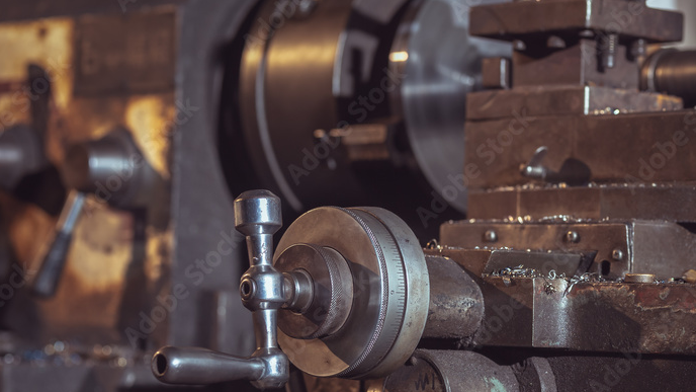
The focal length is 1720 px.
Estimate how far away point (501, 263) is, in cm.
117.7
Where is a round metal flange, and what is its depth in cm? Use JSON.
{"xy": [371, 298], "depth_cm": 106.6}
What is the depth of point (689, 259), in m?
1.242
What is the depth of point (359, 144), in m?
1.575
